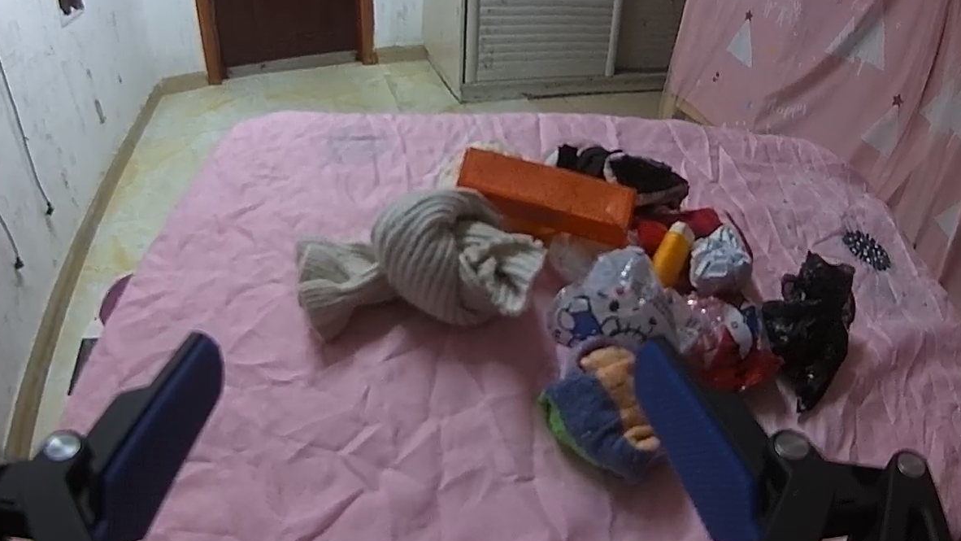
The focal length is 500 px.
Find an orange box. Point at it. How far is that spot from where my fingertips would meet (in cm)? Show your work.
Where the fingertips would meet: at (426, 337), depth: about 13.1 cm
Orange box: at (539, 197), depth: about 24.5 cm
Ahead = object depth - fingertip depth = 24.5 - 13.1 = 11.4 cm
Right of the fingertips: about 5.6 cm
Down from the fingertips: about -3.9 cm
Total distance = sqrt(ahead^2 + right^2 + down^2) = sqrt(11.4^2 + 5.6^2 + (-3.9)^2) = 13.3 cm
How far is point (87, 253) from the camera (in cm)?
133.9
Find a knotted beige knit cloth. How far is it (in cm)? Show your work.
Position in the image: (440, 252)
Opposite edges: (413, 193), (426, 313)
Size in pixels = sqrt((426 - 413)^2 + (313 - 193)^2) = 121 px
True size: about 5.4 cm
Depth = focal length * true size / size in pixels = 500 * 5.4 / 121 = 22.3 cm
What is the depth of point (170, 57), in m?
2.29
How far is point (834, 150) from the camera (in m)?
1.08
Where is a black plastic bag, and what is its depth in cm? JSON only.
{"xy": [810, 322], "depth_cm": 18.5}
